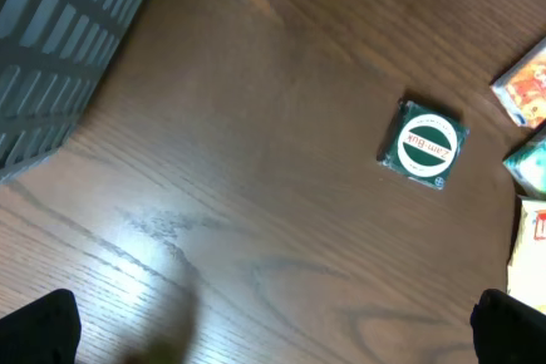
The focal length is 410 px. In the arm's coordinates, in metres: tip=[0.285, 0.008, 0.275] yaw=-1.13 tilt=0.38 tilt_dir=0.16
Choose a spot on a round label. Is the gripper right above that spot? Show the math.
Round label: at (427, 138)
Where the gripper would land: (237, 178)
Offset right in the picture ≈ 0.168 m
Offset up in the picture ≈ 0.040 m
Picture right, in the arm's axes = (cos(yaw), sin(yaw)) = (cos(-1.13), sin(-1.13)) = (0.427, -0.904)
Picture up, in the arm's axes = (-sin(yaw), cos(yaw)) = (0.904, 0.427)
Move = offset right * picture right + offset up * picture up = 0.168 * (0.427, -0.904) + 0.040 * (0.904, 0.427) = (0.108, -0.135) m
New position = tip + move = (0.285, 0.008) + (0.108, -0.135) = (0.393, -0.127) m
Distance to move = sqrt(0.108^2 + (-0.135)^2) = 0.173 m
Lined up (within 0.02 m)? 0.173 >= 0.02, so no
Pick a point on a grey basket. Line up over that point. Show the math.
Grey basket: at (37, 4)
Where the gripper would land: (237, 178)
Offset right in the picture ≈ -0.091 m
Offset up in the picture ≈ 0.097 m
Picture right, in the arm's axes = (cos(yaw), sin(yaw)) = (cos(-1.13), sin(-1.13)) = (0.427, -0.904)
Picture up, in the arm's axes = (-sin(yaw), cos(yaw)) = (0.904, 0.427)
Move = offset right * picture right + offset up * picture up = -0.091 * (0.427, -0.904) + 0.097 * (0.904, 0.427) = (0.049, 0.124) m
New position = tip + move = (0.285, 0.008) + (0.049, 0.124) = (0.334, 0.132) m
Distance to move = sqrt(0.049^2 + 0.124^2) = 0.133 m
Lined up before moving (within 0.02 m)? 0.133 >= 0.02, so no
